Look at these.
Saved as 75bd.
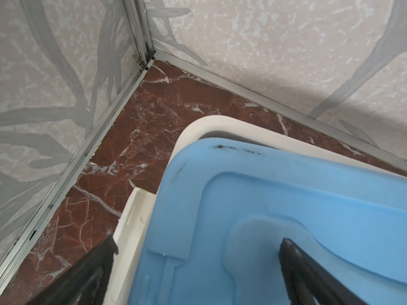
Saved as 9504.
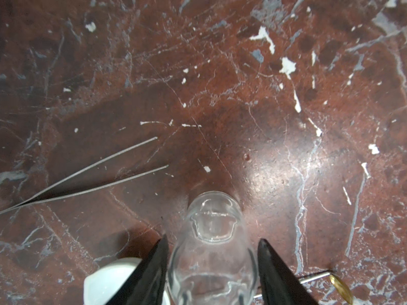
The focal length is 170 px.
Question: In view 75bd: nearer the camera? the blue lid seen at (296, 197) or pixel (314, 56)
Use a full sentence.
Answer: Measured from the camera, the closer of the blue lid seen at (296, 197) and pixel (314, 56) is the blue lid seen at (296, 197).

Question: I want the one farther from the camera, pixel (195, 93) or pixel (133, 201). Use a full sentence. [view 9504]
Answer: Comparing how far pixel (195, 93) and pixel (133, 201) are from the camera, the farther is pixel (133, 201).

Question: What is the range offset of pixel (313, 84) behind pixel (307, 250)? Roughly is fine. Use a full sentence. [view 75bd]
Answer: Measured from the camera, pixel (313, 84) sits behind pixel (307, 250) by 0.21 m.

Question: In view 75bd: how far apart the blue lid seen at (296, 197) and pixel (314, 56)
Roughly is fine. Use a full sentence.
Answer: The distance from the blue lid seen at (296, 197) to pixel (314, 56) is 0.26 m.

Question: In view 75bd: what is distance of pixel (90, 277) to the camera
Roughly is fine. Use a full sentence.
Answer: Pixel (90, 277) has a depth from the camera of 0.07 m.

